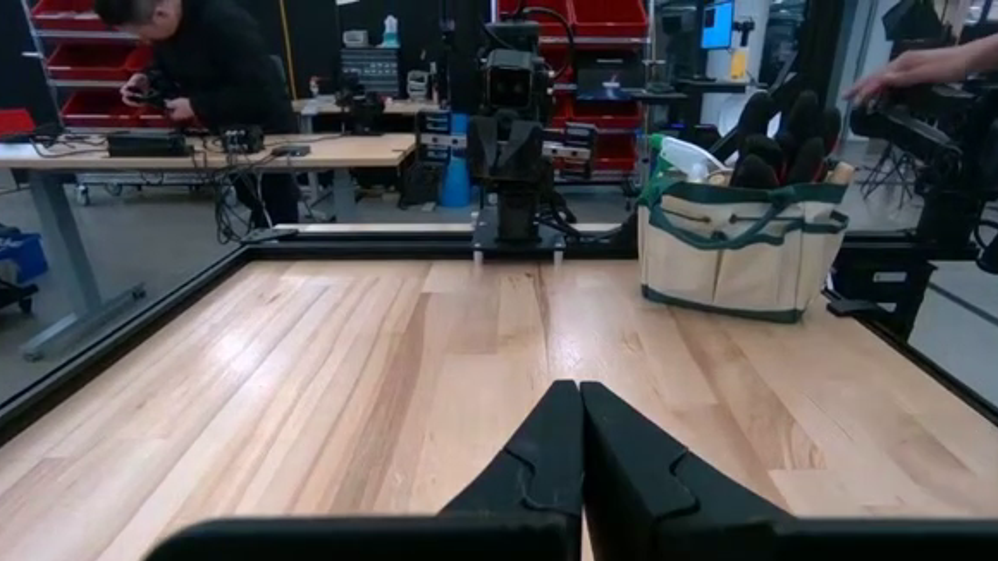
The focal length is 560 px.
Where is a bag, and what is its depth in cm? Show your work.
Pixel: (740, 246)
Endpoints: (640, 247), (836, 254)
Size in the image = sqrt((836 - 640)^2 + (254 - 247)^2) = 196 px
Physical size: about 19.5 cm
Distance = focal length * physical size / size in the image = 560 * 19.5 / 196 = 55.7 cm
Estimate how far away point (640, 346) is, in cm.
52.9
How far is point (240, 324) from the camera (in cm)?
57.1
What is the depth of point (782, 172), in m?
0.53
